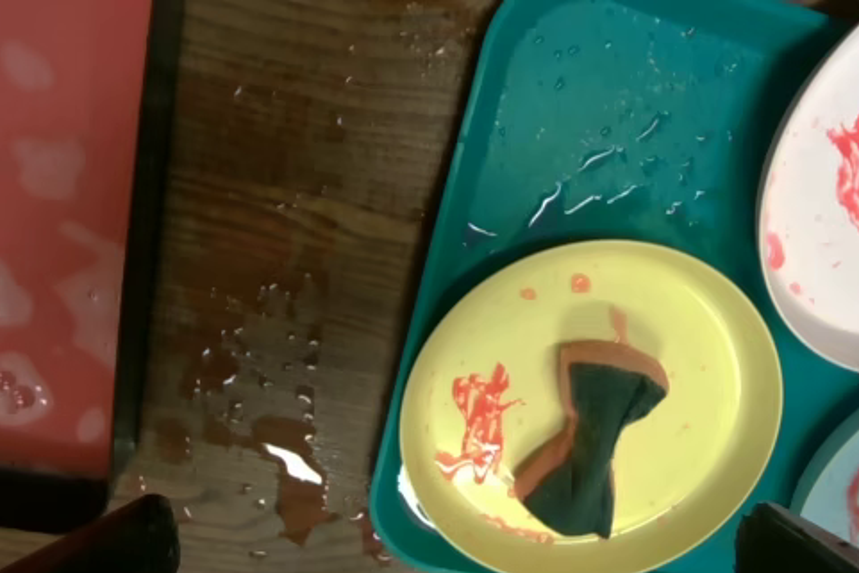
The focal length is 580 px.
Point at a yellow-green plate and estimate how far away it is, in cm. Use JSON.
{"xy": [586, 288], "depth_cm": 27.6}
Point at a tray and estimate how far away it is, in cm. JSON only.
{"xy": [629, 99], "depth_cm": 25.1}
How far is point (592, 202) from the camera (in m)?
0.265
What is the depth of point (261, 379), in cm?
28.4
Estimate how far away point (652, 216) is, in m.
0.269
